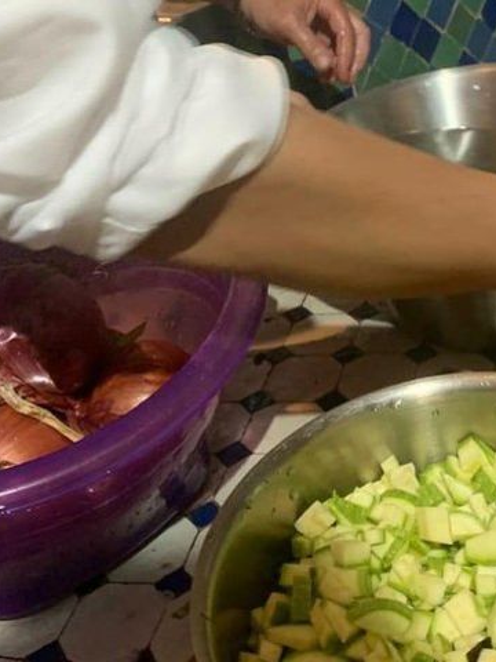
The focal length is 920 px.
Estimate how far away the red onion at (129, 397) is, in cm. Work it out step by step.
Opposite edges: (79, 428), (166, 370)
Real size ≈ 7.3 cm
Size in the image = √((166 − 79)² + (428 − 370)²) = 105 px
Depth = focal length × real size ÷ size in the image = 920 × 7.3 ÷ 105 = 64.0 cm
